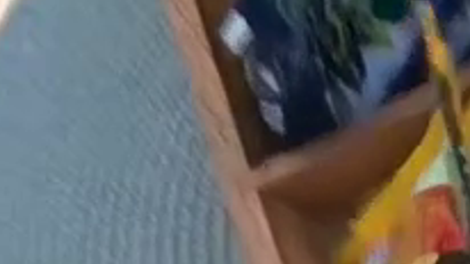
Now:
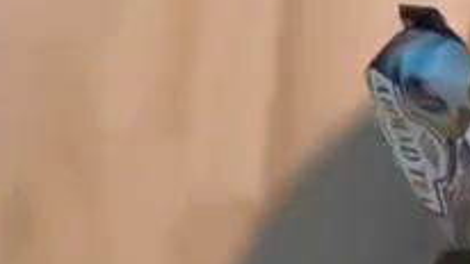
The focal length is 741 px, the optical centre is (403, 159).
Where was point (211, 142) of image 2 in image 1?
out of view
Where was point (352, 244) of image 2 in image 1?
[71, 76]
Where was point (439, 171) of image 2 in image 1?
moved
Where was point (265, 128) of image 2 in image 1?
out of view
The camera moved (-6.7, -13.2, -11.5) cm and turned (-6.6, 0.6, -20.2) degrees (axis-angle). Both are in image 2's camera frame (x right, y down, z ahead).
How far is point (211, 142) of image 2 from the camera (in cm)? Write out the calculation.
Same point in image 1: out of view, so can't triangulate
Depth by eye ≈ 37.7 cm
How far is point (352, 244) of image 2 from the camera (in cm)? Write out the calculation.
Same point in image 1: (71, 76)
Lens distortion: small
Corrected for the turn = (71, 76) rotated by (6.6, -0.6, 20.2) degrees = (118, -127)
Shift in y = -127 − 244 = -371 px
Pixels from centre = -127 − 159 = -286 px
Depth = (focal length × move down − pixels from centre × move ahead) / shift = (741 × (-13.2) − (-286) × (-11.5)) / (-371) = (-9781.2 − 3289) / (-371) = -13070.2 / (-371) = 35.2 cm
